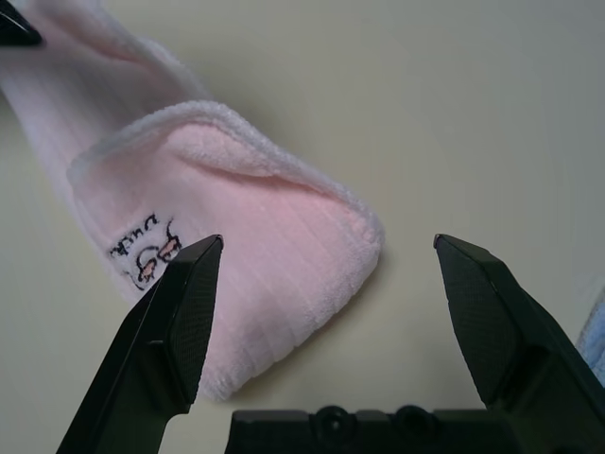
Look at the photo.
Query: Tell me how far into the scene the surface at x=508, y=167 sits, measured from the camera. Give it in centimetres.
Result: 24.8 centimetres.
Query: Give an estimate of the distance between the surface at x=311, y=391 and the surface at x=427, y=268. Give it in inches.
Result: 3.9 inches.
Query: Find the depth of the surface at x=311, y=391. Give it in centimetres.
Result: 20.5 centimetres.
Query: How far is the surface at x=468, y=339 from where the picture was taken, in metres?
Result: 0.098 metres.
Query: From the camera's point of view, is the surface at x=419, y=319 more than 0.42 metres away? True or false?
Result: False.
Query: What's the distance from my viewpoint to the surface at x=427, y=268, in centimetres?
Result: 22.7 centimetres.
